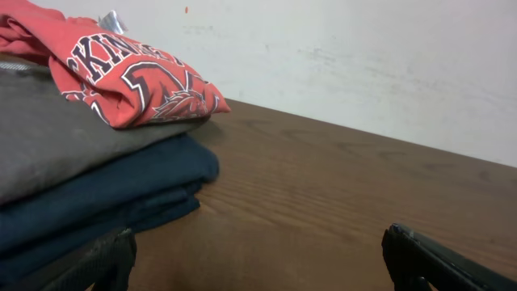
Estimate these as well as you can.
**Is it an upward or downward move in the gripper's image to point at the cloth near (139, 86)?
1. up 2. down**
1. up

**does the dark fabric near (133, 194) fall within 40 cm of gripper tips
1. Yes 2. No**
1. Yes

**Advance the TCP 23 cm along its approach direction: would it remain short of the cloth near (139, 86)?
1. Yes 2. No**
2. No

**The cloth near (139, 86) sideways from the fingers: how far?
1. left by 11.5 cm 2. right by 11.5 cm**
1. left by 11.5 cm

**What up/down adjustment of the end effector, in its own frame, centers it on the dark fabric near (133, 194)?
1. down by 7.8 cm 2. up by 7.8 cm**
1. down by 7.8 cm

